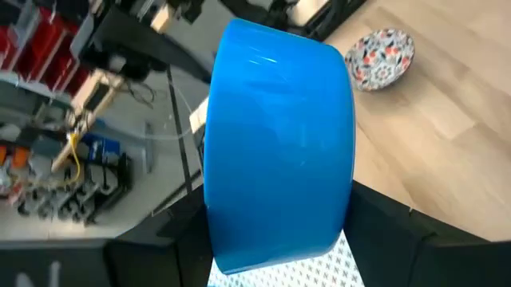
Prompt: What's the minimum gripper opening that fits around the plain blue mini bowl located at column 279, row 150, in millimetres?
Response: ~46 mm

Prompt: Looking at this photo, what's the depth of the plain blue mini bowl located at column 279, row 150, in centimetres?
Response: ~8 cm

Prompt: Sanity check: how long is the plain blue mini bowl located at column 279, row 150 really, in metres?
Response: ~0.08 m

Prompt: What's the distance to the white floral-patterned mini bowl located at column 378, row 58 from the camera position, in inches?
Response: ~19 in

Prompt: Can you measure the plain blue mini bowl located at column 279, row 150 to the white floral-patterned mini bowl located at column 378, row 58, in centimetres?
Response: ~50 cm

